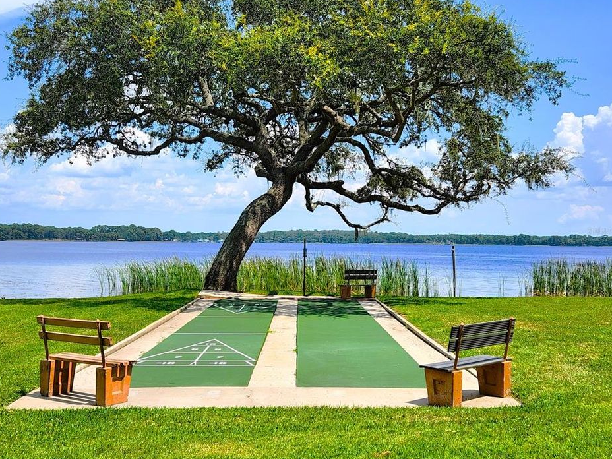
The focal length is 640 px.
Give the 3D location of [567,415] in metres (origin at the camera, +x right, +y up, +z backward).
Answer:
(2.57, -1.83, -6.27)

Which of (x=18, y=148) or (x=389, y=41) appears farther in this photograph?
(x=18, y=148)

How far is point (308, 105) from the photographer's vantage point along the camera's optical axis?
713 inches

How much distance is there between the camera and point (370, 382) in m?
7.92

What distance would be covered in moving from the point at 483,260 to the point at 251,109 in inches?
2398

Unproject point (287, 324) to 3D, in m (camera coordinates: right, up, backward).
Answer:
(-0.37, -1.93, -13.00)

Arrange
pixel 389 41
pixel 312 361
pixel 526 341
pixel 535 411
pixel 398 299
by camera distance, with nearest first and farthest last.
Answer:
pixel 535 411, pixel 312 361, pixel 526 341, pixel 389 41, pixel 398 299

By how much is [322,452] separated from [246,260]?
1858cm

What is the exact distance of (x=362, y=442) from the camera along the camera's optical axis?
5518mm

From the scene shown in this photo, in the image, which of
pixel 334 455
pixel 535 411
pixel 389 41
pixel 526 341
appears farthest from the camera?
pixel 389 41

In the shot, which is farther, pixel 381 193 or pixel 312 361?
pixel 381 193

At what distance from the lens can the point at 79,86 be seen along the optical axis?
1721 cm

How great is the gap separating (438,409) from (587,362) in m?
3.72

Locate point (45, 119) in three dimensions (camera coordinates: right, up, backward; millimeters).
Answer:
(-7302, 3073, -17916)

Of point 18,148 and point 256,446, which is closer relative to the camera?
point 256,446

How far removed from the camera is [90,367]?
28.8 feet

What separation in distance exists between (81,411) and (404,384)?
12.3ft

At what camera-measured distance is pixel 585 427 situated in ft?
19.2

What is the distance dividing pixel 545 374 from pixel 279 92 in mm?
10800

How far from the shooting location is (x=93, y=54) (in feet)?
54.4

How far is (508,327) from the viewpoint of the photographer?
7308 millimetres

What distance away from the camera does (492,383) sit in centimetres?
728

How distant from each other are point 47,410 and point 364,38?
11604mm
